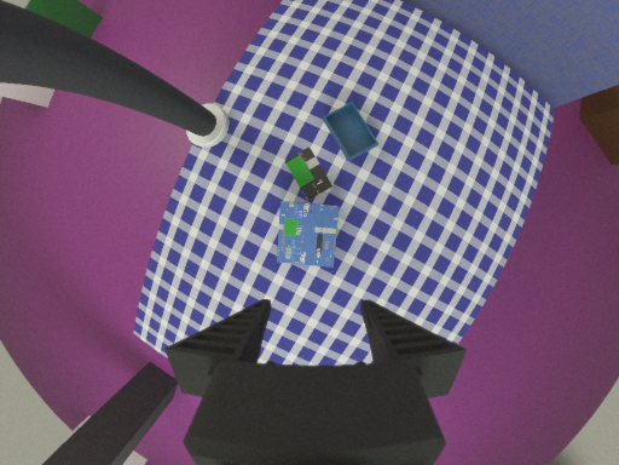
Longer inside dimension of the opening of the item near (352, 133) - 84mm
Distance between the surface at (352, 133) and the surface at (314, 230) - 191mm
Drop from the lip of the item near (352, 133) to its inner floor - 20mm
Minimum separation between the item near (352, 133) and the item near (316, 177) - 47mm
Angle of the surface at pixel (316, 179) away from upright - 90 deg
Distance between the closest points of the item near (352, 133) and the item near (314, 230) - 83mm
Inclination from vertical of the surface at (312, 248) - 90 deg
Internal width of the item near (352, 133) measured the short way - 54mm
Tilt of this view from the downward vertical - 8 deg
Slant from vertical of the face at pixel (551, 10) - 0 deg
